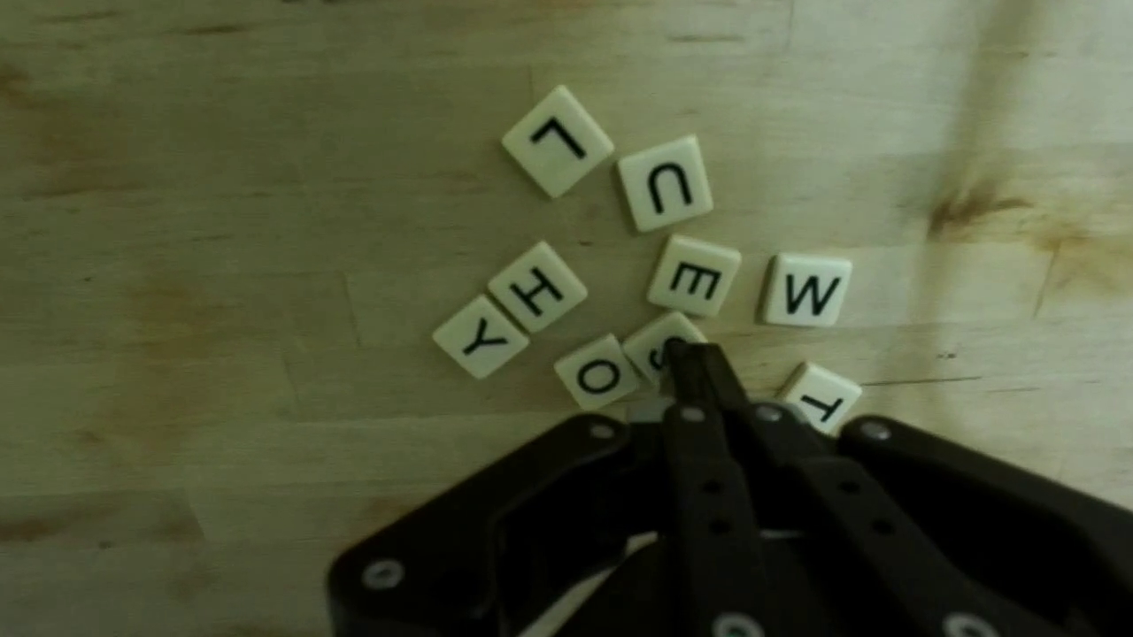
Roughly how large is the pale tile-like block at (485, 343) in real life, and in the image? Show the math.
Real span ~ 1.8 cm
Endpoints: (457, 314), (504, 363)
Span in pixels = sqrt((504 - 457)**2 + (363 - 314)**2) = 68 px
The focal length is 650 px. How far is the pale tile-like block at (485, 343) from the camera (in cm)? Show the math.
Distance from the camera = focal length * real span / span in pixels = 650 * 1.8 / 68 = 17.2 cm
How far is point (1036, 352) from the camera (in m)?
0.181
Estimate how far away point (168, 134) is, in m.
0.148
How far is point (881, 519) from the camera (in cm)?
9.0
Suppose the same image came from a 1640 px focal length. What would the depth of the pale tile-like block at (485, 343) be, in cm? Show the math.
Distance from the camera = focal length * real span / span in pixels = 1640 * 1.8 / 68 = 43.4 cm
